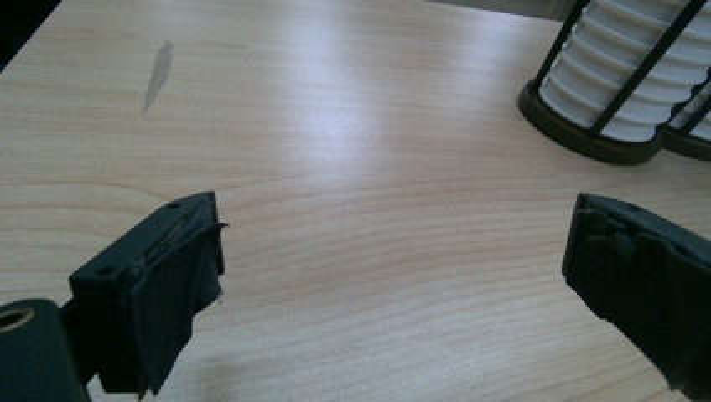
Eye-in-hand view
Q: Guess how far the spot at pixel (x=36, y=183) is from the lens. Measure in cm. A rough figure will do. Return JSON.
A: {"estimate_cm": 15}
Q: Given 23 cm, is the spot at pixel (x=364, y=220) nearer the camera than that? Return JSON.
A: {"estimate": true}
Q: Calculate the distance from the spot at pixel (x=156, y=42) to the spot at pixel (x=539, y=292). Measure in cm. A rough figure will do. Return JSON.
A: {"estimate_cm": 28}
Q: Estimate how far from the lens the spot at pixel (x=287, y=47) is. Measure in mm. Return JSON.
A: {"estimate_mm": 283}
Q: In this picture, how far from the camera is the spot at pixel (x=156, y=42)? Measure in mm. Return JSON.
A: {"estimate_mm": 248}
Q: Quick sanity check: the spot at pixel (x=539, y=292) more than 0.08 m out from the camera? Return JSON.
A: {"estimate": true}
